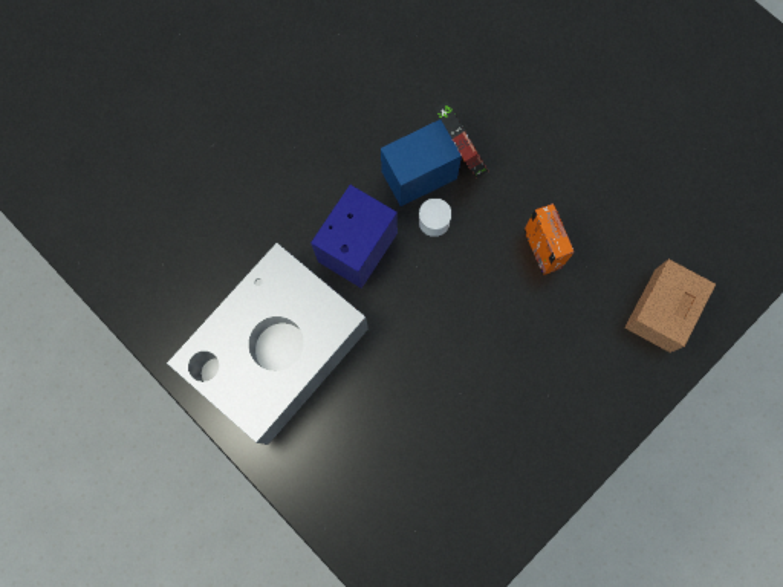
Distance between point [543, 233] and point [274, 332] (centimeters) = 27.3
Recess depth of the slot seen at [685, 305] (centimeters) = 0.6
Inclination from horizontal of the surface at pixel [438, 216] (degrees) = 1
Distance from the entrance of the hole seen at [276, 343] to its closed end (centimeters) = 3.7
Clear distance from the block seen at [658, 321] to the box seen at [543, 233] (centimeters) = 8.3
